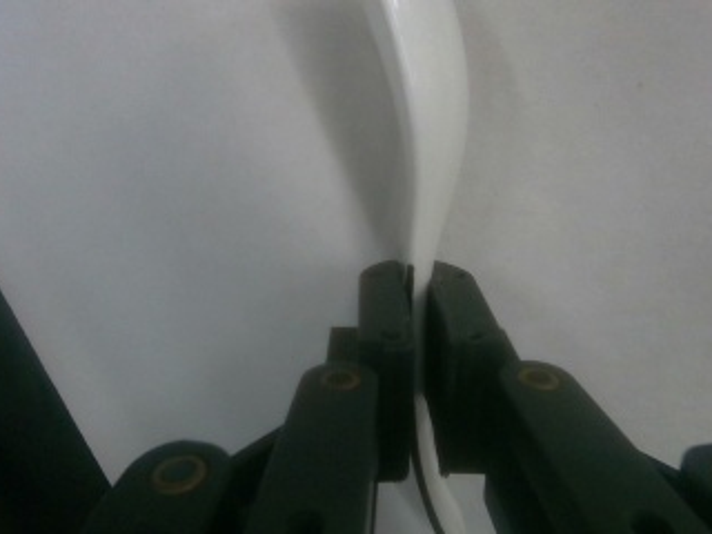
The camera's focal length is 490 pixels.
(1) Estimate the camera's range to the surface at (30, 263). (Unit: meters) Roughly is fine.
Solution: 0.11 meters
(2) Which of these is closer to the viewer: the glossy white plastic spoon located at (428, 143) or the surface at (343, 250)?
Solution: The glossy white plastic spoon located at (428, 143)
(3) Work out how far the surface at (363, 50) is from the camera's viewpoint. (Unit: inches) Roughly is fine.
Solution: 4 inches
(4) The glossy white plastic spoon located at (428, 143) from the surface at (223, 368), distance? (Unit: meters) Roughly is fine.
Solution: 0.07 meters
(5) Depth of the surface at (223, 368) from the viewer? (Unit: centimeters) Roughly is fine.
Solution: 12 centimeters
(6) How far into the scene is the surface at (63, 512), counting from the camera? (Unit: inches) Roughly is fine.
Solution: 5 inches
